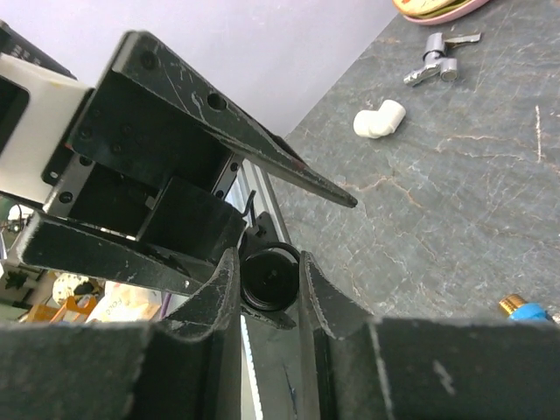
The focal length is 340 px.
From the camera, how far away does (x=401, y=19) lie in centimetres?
57.4

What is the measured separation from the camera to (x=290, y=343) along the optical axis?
441 millimetres

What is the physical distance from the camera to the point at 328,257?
18.21 inches

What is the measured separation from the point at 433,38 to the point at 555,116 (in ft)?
0.65

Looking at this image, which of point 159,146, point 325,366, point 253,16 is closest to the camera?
point 325,366

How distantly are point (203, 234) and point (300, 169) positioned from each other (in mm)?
75

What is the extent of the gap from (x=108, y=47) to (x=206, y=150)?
0.53 m

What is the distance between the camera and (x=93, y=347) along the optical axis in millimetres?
32

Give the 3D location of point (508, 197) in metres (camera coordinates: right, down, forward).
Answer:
(0.219, -0.013, 0.322)

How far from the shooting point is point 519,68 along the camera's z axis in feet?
1.22

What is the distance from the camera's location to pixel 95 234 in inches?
5.99

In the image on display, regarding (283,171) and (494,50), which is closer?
(283,171)

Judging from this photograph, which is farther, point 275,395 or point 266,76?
point 266,76

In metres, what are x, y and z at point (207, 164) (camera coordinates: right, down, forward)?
(-0.039, -0.026, 0.187)

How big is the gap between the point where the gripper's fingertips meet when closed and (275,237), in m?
0.41

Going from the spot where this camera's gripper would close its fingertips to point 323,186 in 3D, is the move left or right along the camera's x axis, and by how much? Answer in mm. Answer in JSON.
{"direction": "right", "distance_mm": 23}

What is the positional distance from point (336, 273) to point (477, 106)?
25.9 cm

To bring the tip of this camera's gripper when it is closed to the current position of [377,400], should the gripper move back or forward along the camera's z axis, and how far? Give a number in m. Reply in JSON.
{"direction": "back", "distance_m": 0.102}

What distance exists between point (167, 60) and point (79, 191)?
71 mm

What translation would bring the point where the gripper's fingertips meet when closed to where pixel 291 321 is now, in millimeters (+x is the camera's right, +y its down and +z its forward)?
(8, 31, 12)

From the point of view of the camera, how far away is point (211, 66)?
63.9cm

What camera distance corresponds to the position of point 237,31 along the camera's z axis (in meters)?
0.61

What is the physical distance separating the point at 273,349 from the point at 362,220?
21.1 centimetres

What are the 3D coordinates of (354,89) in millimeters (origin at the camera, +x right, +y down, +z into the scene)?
(131, -208, 585)

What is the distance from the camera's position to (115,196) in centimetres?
17.0

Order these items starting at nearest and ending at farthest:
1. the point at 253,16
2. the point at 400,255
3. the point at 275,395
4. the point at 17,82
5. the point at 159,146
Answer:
the point at 17,82 < the point at 159,146 < the point at 400,255 < the point at 275,395 < the point at 253,16

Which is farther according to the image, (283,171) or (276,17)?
(276,17)
